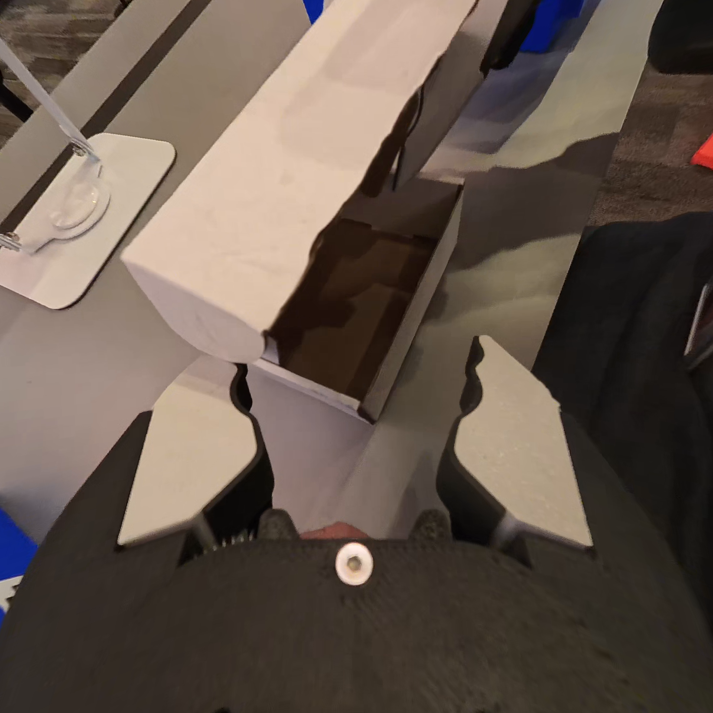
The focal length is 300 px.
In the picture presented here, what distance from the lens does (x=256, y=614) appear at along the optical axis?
0.044 m

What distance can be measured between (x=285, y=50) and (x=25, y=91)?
10.682 ft

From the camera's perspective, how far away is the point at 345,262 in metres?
0.239

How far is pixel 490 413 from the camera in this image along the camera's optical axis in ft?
0.272

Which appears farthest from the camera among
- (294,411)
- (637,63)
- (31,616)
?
(637,63)

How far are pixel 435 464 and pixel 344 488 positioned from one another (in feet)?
0.199

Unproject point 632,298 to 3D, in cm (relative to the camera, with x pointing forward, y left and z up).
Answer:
(19.4, -18.0, 3.8)

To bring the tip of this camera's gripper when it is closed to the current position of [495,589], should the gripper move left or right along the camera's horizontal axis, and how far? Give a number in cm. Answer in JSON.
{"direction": "right", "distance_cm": 2.1}

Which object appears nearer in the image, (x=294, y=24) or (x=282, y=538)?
(x=282, y=538)

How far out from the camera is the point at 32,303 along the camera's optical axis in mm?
320

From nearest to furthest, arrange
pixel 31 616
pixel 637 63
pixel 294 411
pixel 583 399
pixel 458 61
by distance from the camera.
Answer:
pixel 31 616, pixel 458 61, pixel 583 399, pixel 294 411, pixel 637 63

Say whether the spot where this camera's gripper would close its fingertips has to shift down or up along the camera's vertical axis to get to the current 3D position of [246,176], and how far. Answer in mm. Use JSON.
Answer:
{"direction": "up", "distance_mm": 40}

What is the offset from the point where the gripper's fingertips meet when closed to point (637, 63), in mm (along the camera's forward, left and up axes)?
(104, -232, 231)

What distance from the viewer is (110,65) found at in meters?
0.451

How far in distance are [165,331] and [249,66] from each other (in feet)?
1.156

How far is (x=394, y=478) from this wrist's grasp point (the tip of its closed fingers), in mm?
103

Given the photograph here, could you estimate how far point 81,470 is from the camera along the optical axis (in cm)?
24.2

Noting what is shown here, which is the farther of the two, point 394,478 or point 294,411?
point 294,411

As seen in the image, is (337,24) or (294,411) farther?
(294,411)

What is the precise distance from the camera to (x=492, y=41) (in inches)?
5.17

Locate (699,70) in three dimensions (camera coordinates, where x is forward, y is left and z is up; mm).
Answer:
(171, -196, 164)

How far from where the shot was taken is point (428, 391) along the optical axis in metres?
0.203

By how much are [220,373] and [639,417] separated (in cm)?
19.8

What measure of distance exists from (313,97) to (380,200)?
126 mm

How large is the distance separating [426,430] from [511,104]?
0.958ft

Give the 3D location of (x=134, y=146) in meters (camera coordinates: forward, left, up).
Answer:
(0.363, 0.270, 0.255)

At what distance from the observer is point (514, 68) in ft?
0.902
